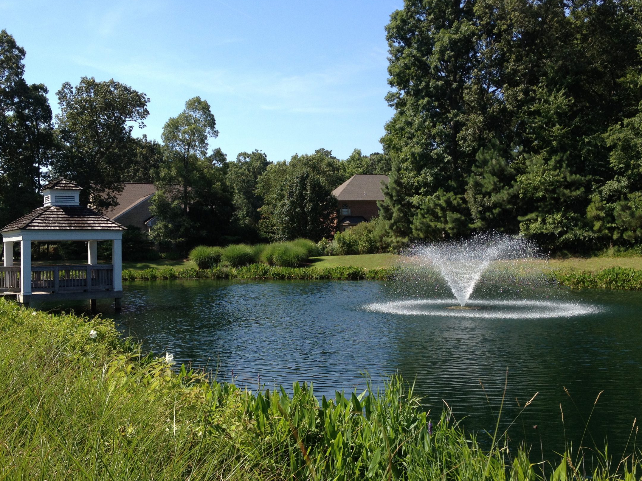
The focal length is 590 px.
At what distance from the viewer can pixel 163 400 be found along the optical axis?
15.1ft

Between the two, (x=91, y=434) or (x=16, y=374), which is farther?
(x=16, y=374)

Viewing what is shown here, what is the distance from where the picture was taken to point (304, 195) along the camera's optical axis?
165 feet

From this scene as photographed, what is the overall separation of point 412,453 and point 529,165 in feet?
112

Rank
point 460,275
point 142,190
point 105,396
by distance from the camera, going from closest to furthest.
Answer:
point 105,396 → point 460,275 → point 142,190

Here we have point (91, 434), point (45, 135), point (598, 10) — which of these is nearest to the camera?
point (91, 434)

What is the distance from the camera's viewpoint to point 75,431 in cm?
338

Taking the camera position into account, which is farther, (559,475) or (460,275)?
(460,275)

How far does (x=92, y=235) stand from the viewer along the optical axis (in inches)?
833

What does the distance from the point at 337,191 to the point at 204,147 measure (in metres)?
19.7

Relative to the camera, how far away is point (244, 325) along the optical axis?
16918 millimetres

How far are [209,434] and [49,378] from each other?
1.60 meters

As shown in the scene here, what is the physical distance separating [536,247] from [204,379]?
31062 mm

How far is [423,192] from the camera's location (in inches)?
1572

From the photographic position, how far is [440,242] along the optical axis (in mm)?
39307

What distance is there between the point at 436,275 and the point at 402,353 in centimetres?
2135

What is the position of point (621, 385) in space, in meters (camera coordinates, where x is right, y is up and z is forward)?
(4.95, -2.39, 9.66)

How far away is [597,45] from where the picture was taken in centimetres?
3549

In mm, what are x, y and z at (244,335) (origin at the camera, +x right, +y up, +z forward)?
(-1959, -2449, 15151)

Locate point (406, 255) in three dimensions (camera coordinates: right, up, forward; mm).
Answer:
(5790, -988, 39718)

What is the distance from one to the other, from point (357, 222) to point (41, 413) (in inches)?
2321

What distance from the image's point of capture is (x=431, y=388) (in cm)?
960

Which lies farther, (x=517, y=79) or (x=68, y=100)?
(x=68, y=100)
